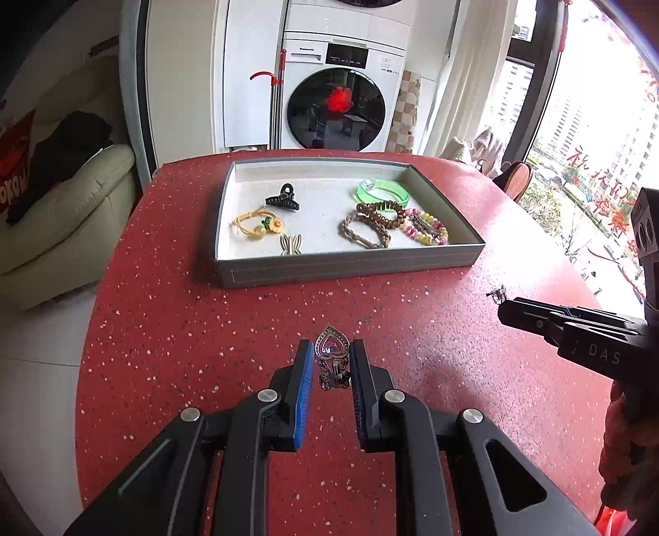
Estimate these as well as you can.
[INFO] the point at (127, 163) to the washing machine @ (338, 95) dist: 0.98 metres
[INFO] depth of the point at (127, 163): 0.66 metres
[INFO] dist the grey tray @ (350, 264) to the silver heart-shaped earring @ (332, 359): 0.13 metres
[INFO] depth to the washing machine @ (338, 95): 0.99 metres
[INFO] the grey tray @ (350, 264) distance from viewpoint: 0.23 metres
